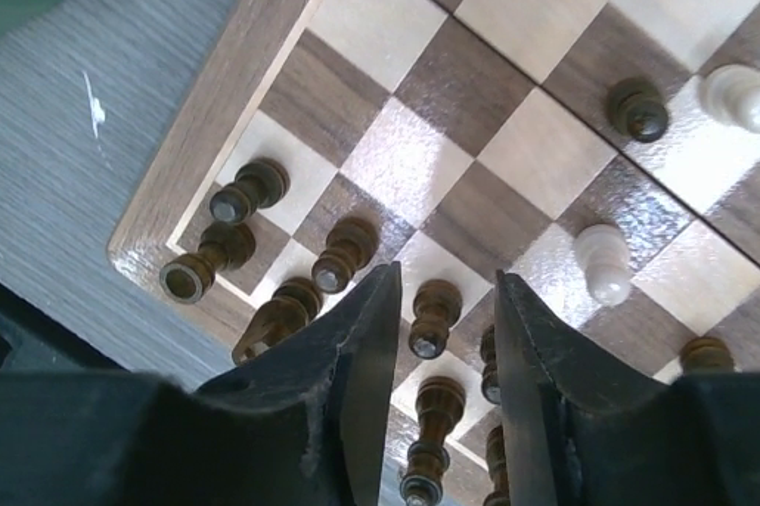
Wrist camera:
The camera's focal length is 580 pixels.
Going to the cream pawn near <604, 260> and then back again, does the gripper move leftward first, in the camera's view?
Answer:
no
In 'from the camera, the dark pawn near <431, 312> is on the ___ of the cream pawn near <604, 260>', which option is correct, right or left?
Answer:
left
